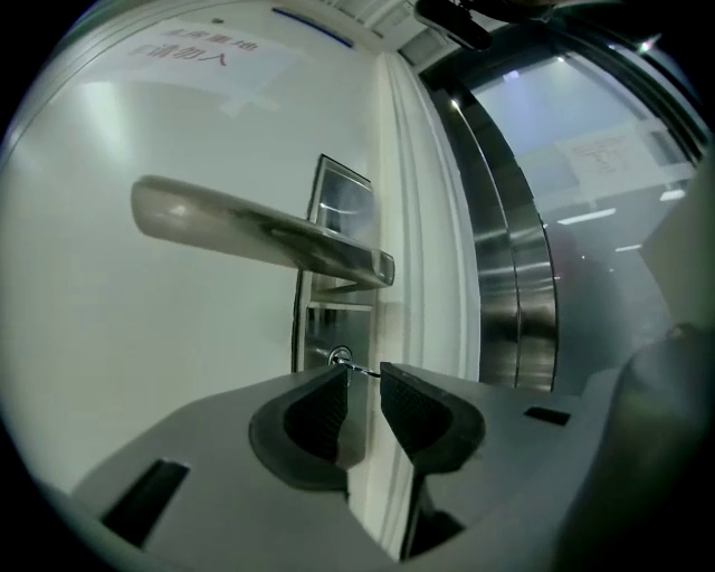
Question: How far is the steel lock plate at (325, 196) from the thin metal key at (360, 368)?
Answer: about 162 mm

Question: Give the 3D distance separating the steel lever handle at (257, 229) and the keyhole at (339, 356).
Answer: about 111 mm

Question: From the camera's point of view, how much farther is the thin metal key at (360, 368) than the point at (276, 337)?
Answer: about 26 mm

